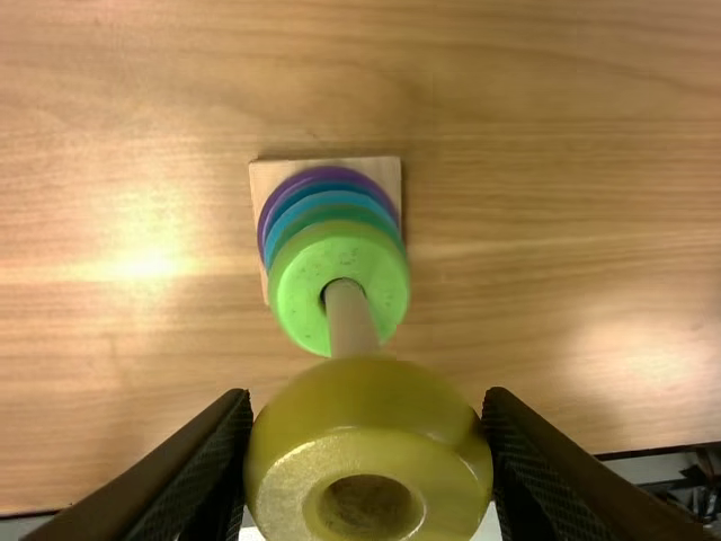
* **distance from camera to the spot at pixel [35, 391]:** 28.3 centimeters
* **the spot at pixel [368, 224] depth (from camera):** 16.2 centimeters
* **the spot at pixel [38, 260] distance to camera:** 25.7 centimeters
* **deeper object, the spot at pixel [668, 287] vs the spot at pixel [506, 459]:** the spot at pixel [668, 287]
* **the spot at pixel [472, 163] camera depth:** 27.2 centimeters
* **the spot at pixel [97, 192] range from camera:** 24.9 centimeters
